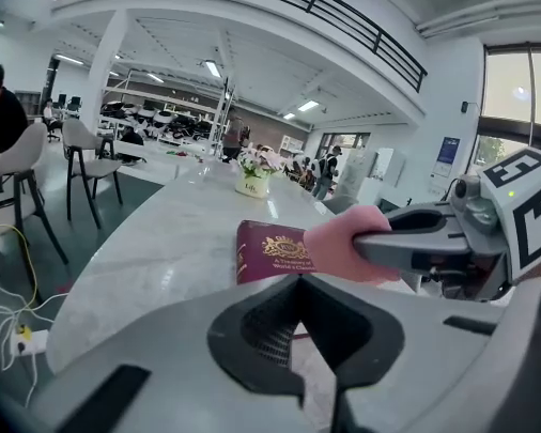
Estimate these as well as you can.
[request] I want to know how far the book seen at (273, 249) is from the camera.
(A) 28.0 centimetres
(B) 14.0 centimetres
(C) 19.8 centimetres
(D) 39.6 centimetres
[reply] A
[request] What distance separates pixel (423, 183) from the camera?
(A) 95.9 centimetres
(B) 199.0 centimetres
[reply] B
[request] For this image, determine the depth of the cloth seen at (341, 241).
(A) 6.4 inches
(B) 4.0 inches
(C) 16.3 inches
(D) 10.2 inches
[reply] A
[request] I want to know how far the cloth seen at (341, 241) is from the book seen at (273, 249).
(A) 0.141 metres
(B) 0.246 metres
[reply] A
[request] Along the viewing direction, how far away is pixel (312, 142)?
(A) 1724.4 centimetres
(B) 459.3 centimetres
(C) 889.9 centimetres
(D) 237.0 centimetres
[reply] B
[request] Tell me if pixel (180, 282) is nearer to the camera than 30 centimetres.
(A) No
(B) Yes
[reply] B
